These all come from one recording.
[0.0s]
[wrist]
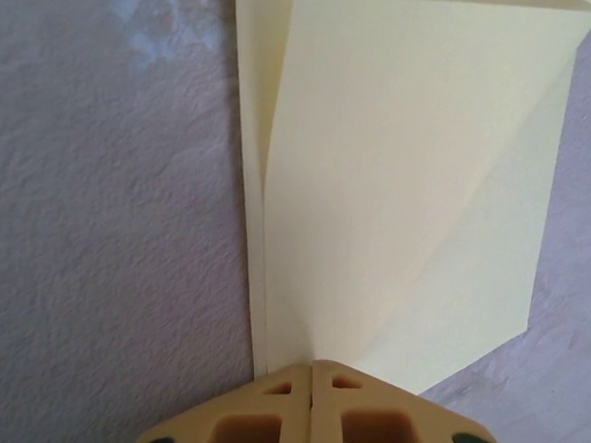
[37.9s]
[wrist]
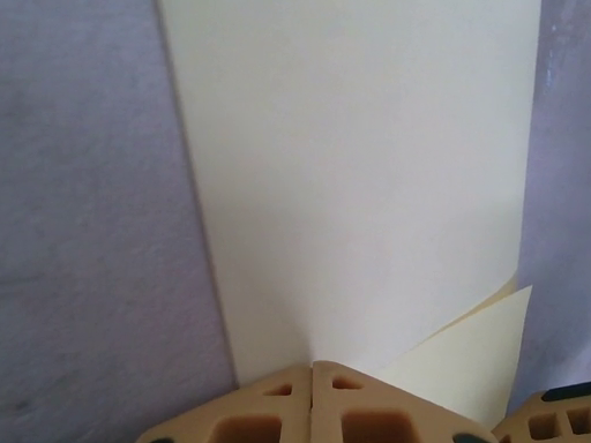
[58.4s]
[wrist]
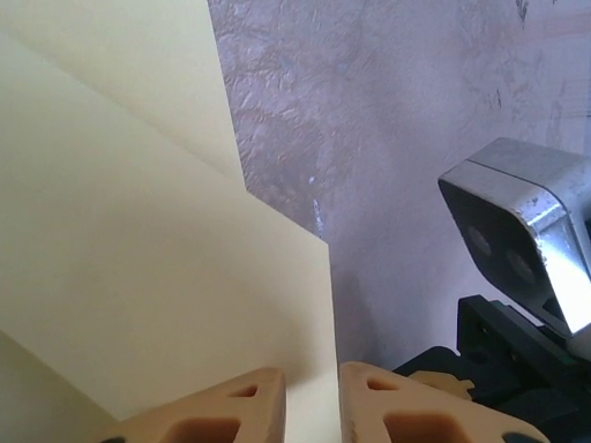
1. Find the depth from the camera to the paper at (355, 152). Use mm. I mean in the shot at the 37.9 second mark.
roughly 88 mm
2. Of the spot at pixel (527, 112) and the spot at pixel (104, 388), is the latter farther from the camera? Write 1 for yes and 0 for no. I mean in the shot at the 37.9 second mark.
0
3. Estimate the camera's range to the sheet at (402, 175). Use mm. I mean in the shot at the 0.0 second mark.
roughly 90 mm
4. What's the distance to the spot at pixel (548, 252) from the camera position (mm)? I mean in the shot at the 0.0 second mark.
roughly 138 mm
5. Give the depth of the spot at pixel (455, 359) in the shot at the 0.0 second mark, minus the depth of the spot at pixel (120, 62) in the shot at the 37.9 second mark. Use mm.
66 mm
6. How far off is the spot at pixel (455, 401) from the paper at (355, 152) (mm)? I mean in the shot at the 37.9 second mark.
roughly 94 mm
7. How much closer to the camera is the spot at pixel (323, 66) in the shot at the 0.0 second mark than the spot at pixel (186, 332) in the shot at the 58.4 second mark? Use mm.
25 mm
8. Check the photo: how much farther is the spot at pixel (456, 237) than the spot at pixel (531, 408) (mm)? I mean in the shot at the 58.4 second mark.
roughly 103 mm
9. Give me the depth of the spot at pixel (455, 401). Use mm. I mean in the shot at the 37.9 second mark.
roughly 139 mm
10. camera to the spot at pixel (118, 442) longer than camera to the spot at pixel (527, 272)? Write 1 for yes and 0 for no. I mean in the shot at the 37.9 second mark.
0
